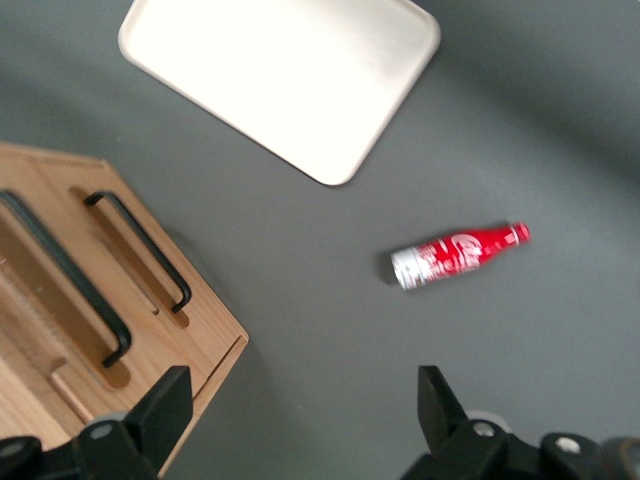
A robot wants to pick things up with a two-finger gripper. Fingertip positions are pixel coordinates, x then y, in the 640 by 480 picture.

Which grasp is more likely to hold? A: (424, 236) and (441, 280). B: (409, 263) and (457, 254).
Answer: A

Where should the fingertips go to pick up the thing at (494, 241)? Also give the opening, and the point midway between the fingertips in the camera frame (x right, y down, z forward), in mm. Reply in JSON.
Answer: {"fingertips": [[452, 226], [465, 272]], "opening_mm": 71, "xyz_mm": [194, 14, 557]}

